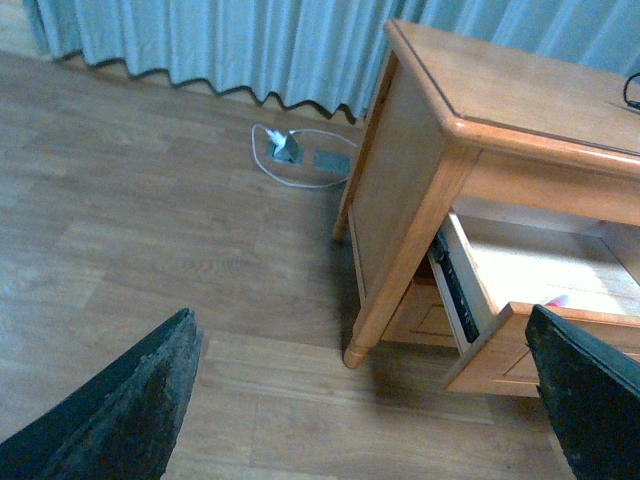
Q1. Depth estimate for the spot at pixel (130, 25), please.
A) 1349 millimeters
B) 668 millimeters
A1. A

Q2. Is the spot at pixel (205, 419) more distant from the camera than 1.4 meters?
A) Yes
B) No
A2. B

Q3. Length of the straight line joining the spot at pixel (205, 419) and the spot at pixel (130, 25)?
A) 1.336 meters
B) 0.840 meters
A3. A

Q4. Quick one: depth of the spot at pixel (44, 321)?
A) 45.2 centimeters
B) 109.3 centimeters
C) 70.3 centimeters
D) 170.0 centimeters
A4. C

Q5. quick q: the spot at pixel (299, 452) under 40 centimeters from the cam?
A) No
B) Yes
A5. A

